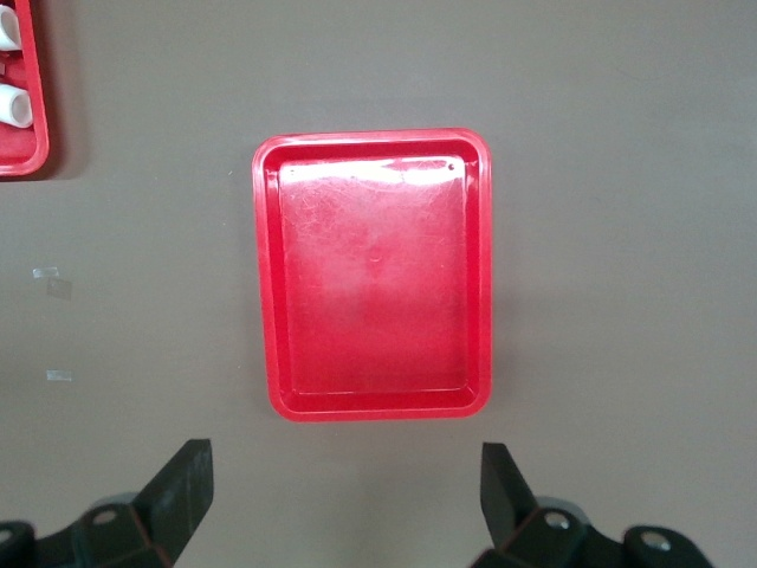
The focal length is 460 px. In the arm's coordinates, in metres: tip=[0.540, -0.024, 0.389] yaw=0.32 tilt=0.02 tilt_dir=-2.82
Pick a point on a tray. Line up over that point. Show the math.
Tray: pixel (374, 219)
Where the gripper would land: (376, 297)
Gap right in the image: about -0.002 m
Gap up in the image: about 0.093 m
Image right, in the arm's axes = (cos(yaw), sin(yaw)) = (cos(0.32), sin(0.32)) = (0.949, 0.315)
Image up, in the arm's axes = (-sin(yaw), cos(yaw)) = (-0.315, 0.949)
Move = gap right * image right + gap up * image up = -0.002 * (0.949, 0.315) + 0.093 * (-0.315, 0.949) = (-0.031, 0.088) m
Goal = tip + move = (0.540, -0.024) + (-0.031, 0.088) = (0.509, 0.064) m
Length of the move = sqrt((-0.031)^2 + 0.088^2) = 0.093 m
Already lined up (within 0.02 m)? 0.093 >= 0.02, so no
